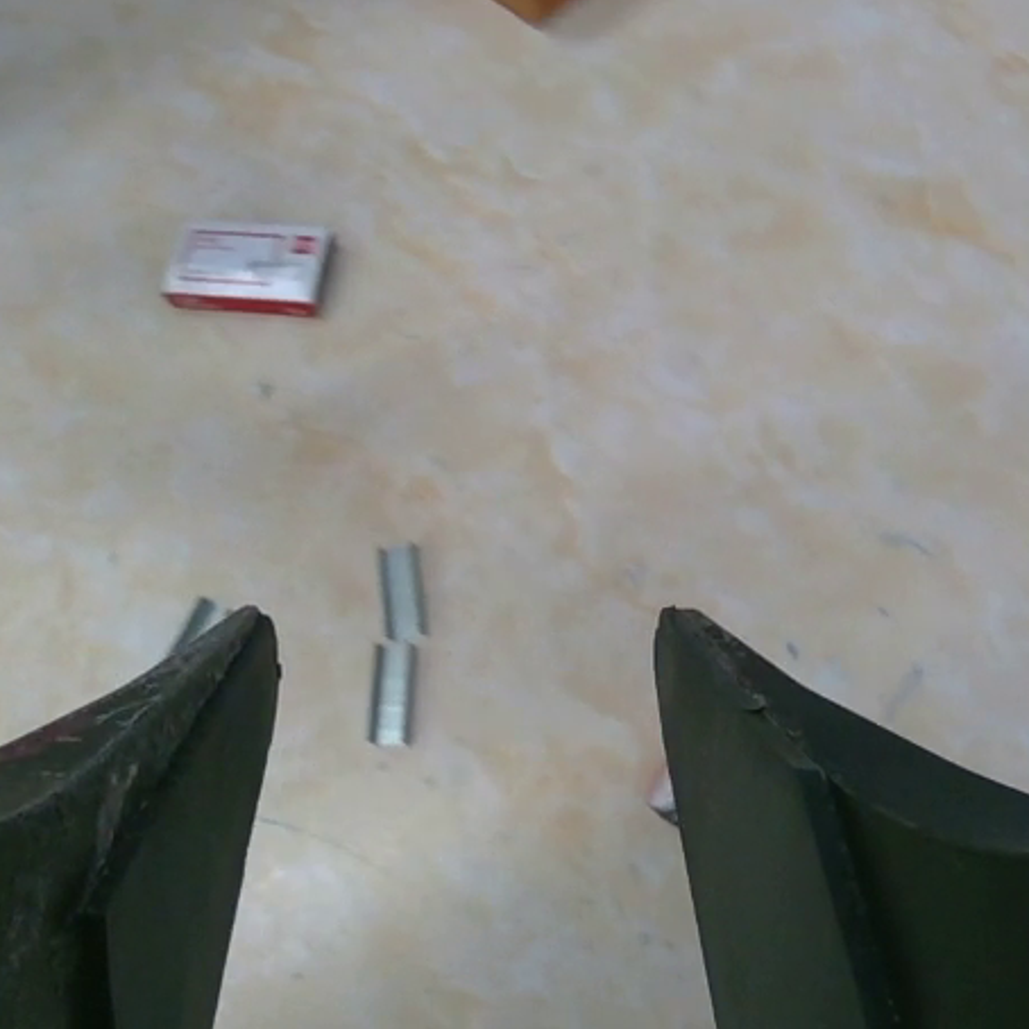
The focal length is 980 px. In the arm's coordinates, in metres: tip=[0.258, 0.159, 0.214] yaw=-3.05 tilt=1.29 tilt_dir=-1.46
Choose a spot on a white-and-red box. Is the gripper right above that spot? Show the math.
White-and-red box: at (245, 268)
Spot straight below the gripper: (534, 797)
Gap right in the picture: about -0.119 m
Gap up in the picture: about 0.219 m
Picture right, in the arm's axes = (cos(yaw), sin(yaw)) = (cos(-3.05), sin(-3.05)) = (-0.996, -0.091)
Picture up, in the arm's axes = (-sin(yaw), cos(yaw)) = (0.091, -0.996)
Move = gap right * picture right + gap up * picture up = -0.119 * (-0.996, -0.091) + 0.219 * (0.091, -0.996) = (0.138, -0.207) m
Target = tip + move = (0.258, 0.159) + (0.138, -0.207) = (0.396, -0.048) m
Length of the move = sqrt(0.138^2 + (-0.207)^2) = 0.249 m
Lined up (within 0.02 m)? 0.249 >= 0.02, so no
